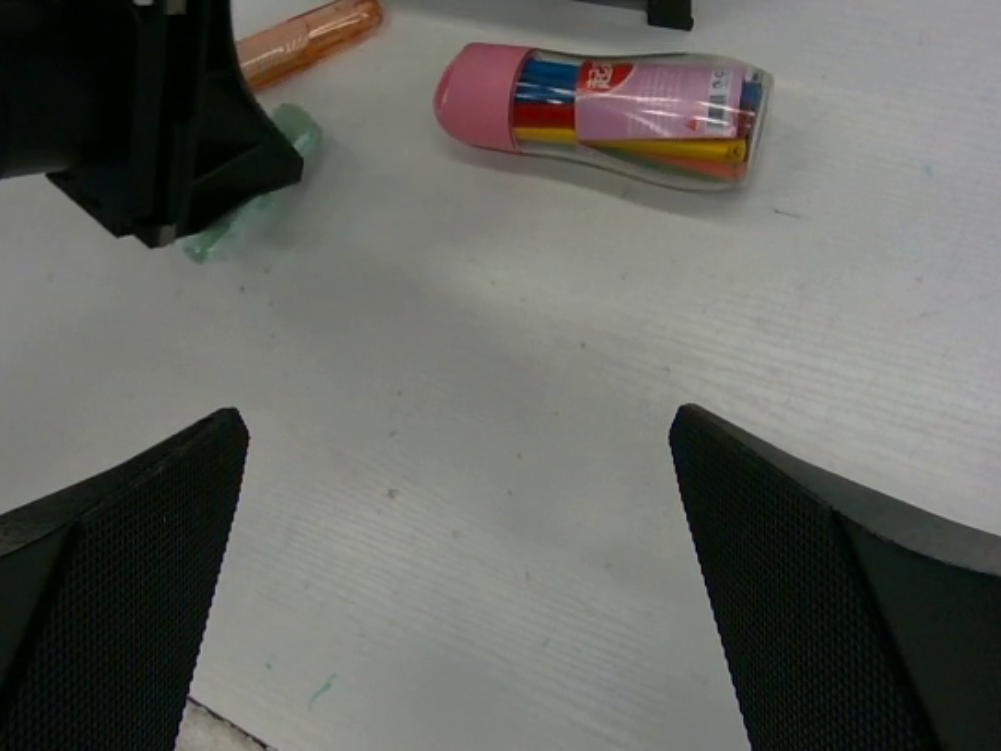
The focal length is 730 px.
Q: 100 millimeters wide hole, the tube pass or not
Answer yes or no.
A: yes
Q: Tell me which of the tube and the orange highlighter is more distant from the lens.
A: the orange highlighter
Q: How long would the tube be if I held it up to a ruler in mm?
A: 125 millimeters
